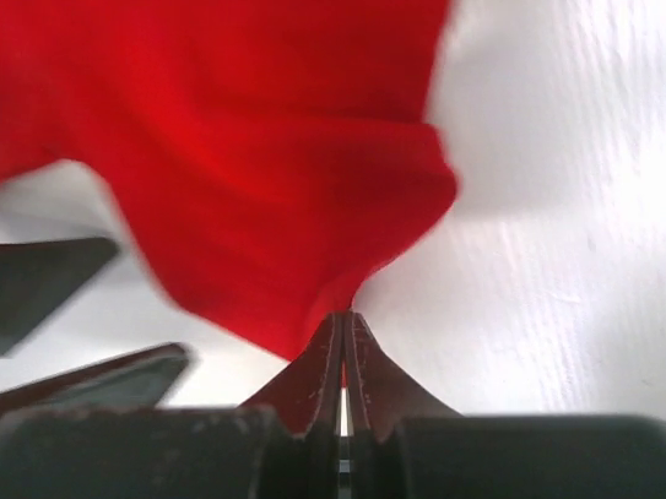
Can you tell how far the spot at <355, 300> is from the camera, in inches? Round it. 9 inches
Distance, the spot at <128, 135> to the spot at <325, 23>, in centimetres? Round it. 10 centimetres
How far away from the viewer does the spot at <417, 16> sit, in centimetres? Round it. 15 centimetres
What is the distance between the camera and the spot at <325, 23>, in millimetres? 159 millimetres
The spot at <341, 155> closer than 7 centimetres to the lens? no
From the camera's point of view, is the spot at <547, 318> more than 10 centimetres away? yes
